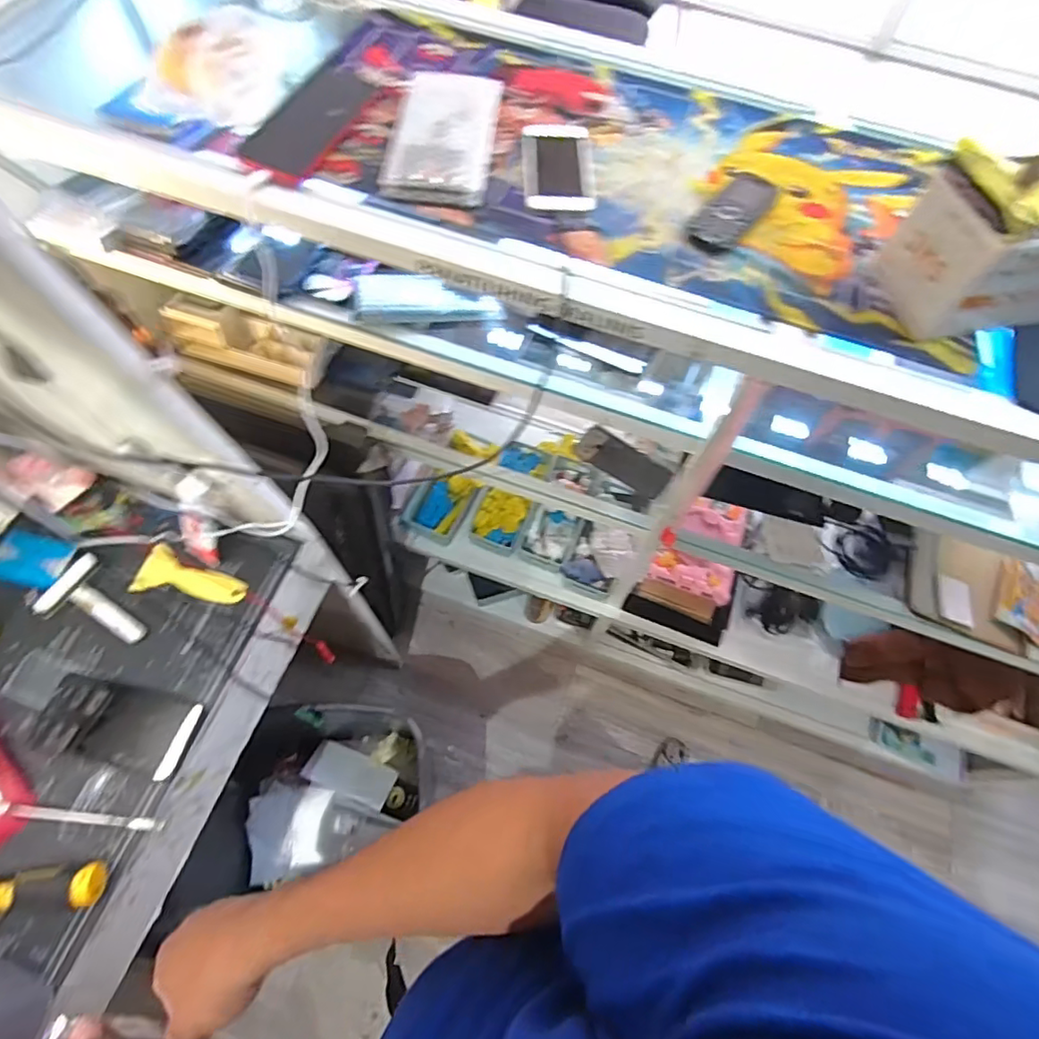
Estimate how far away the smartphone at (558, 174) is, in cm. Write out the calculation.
Edges: (558, 124), (558, 214)
Real size across the line of sight ≈ 8.6 cm
Size in pixels = 214 − 124 = 90 px
Focal length ≈ 580 px
Distance from the camera = focal length × real size / size in pixels = 580 × 8.6 / 90 = 55.4 cm
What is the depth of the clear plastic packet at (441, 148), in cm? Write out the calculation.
Edges: (451, 72), (429, 203)
Real size across the line of sight ≈ 12.8 cm
Size in pixels = √((451 − 429)² + (203 − 72)²) = 133 px
Distance from the camera = focal length × real size / size in pixels = 580 × 12.8 / 133 = 55.8 cm
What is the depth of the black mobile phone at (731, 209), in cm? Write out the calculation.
Edges: (764, 179), (696, 249)
Real size across the line of sight ≈ 9.2 cm
Size in pixels = √((764 − 696)² + (249 − 179)²) = 98 px
Distance from the camera = focal length × real size / size in pixels = 580 × 9.2 / 98 = 54.4 cm
